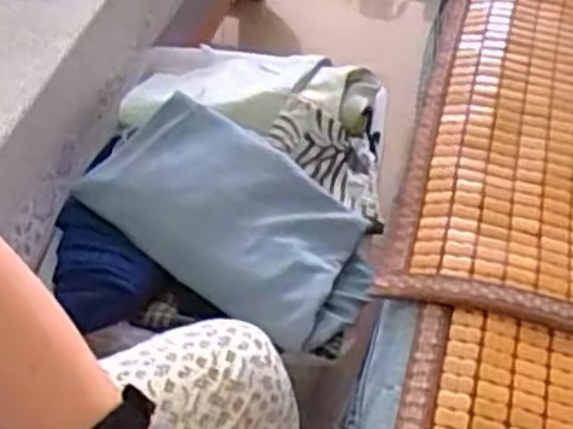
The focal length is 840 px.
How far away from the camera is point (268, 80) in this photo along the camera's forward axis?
3.524 ft

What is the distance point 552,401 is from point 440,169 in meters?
0.287

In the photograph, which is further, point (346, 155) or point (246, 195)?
point (346, 155)

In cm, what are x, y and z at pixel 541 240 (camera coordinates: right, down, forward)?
(24.6, 2.5, 81.3)

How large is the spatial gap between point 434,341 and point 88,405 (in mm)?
387

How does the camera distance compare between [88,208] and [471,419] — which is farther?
[88,208]

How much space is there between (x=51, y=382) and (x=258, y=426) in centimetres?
26.0

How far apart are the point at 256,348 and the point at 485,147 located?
1.267 feet

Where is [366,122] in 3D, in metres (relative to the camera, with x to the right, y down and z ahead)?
(0.100, -0.115, 1.050)

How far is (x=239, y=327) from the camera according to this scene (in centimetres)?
67.9

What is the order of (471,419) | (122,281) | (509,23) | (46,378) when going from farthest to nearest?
(509,23)
(122,281)
(471,419)
(46,378)

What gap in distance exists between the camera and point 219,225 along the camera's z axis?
0.877 meters

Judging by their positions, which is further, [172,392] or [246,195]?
[246,195]

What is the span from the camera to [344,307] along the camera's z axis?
2.847ft

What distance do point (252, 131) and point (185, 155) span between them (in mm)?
88

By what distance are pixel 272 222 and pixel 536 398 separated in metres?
0.325

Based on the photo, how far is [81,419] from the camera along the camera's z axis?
42.4cm

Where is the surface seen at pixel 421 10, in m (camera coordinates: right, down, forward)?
(0.395, -0.597, 2.456)

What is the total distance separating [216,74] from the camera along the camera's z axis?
111.1 cm

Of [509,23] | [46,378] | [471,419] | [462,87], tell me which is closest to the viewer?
[46,378]

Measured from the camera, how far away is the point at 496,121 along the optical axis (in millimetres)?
932

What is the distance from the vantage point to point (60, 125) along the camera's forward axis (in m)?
0.951

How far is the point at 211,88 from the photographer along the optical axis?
3.625ft
